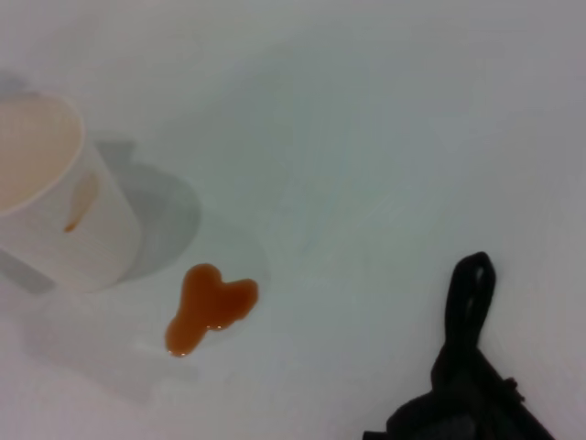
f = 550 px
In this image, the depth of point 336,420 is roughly 24 cm.
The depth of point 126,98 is 38 cm.
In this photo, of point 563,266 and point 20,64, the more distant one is point 20,64.
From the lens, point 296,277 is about 28 cm away.
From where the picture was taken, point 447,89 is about 33 cm away.
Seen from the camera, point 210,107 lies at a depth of 36 cm.
